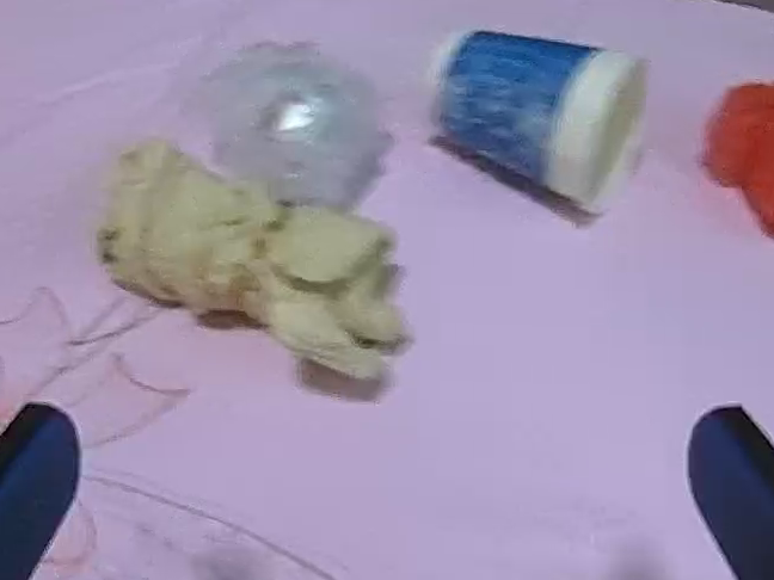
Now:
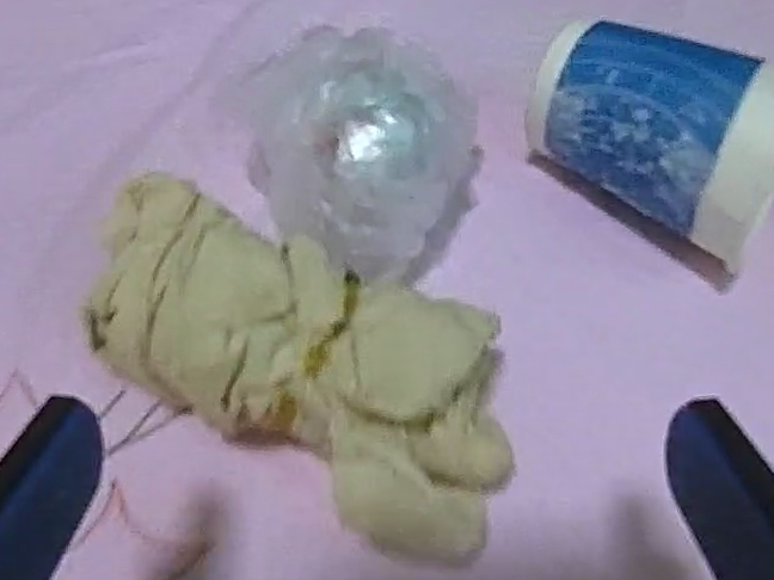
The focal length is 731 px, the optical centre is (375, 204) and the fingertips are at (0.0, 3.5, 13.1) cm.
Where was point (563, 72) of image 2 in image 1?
[448, 67]
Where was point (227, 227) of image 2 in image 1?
[198, 170]
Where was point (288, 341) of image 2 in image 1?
[242, 236]
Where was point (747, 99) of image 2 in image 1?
[582, 73]
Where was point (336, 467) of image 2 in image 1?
[276, 326]
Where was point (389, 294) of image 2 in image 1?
[313, 211]
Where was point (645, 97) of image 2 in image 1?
[508, 80]
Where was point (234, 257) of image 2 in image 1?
[204, 187]
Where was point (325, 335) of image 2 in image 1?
[267, 230]
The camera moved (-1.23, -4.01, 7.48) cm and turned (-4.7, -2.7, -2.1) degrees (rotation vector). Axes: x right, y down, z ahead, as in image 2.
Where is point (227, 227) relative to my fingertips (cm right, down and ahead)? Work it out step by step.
Same point in image 1: (198, 170)
Lens distortion: small
Without the rotation = (198, 170) rotated by (4.7, 2.7, 2.1) degrees = (235, 104)
Parallax in y = 104 - 227 = -123 px
Pixels from centre = 104 - 204 = -100 px
Depth = (focal length * move down - pixels from centre * move ahead) / parallax = (731 * (-4.01) - (-100) * 7.48) / (-123) = (-2931.31 - (-748)) / (-123) = -2183.31 / (-123) = 17.8 cm
Right of the camera = (x - centre x) * depth / focal length = (227 - 375) * 17.8 / 731 = -3.6 cm
Down from the camera = (y - centre y) * depth / focal length = (227 - 204) * 17.8 / 731 = 0.6 cm
From the fingertips = (right, down, depth) - fingertips = (-3.6, 0.6, 17.8) - (0.0, 3.5, 13.1) = (-3.6, -2.9, 4.7) cm
Would closing now pinch that exact spot? no
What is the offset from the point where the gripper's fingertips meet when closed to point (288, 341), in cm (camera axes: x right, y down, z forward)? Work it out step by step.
Same point in image 1: (242, 236)
Lens distortion: small
Without the rotation = (242, 236) rotated by (4.7, 2.7, 2.1) degrees = (277, 172)
Parallax in y = 172 - 341 = -169 px
Pixels from centre = 172 - 204 = -32 px
Depth = (focal length * move down - pixels from centre * move ahead) / parallax = (731 * (-4.01) - (-32) * 7.48) / (-169) = (-2931.31 - (-239.36)) / (-169) = -2691.95 / (-169) = 15.9 cm
Right of the camera = (x - centre x) * depth / focal length = (288 - 375) * 15.9 / 731 = -1.9 cm
Down from the camera = (y - centre y) * depth / focal length = (341 - 204) * 15.9 / 731 = 3.0 cm
From the fingertips = (right, down, depth) - fingertips = (-1.9, 3.0, 15.9) - (0.0, 3.5, 13.1) = (-1.9, -0.5, 2.8) cm
Would closing now pinch that exact spot? no
